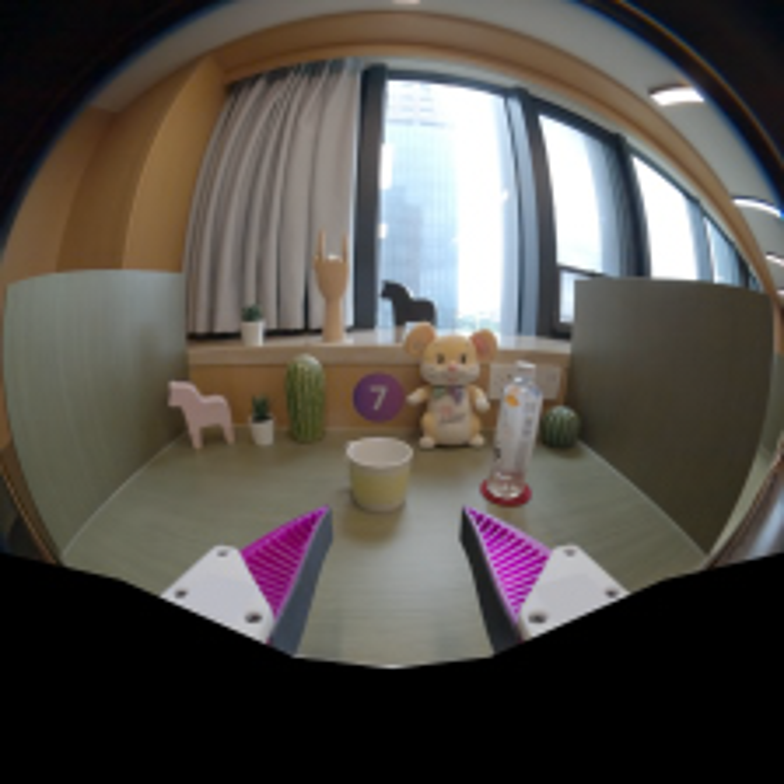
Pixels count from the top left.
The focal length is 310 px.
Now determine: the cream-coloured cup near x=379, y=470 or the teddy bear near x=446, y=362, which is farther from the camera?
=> The farther one is the teddy bear.
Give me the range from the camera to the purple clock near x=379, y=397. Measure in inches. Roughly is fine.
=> About 28 inches.
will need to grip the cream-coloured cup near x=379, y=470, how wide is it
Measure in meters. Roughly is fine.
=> 0.08 meters, roughly.
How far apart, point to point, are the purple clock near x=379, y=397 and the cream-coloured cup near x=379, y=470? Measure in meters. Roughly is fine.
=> Straight line: 0.32 meters.
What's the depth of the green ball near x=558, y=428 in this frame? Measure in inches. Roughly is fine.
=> Roughly 24 inches from the viewpoint.
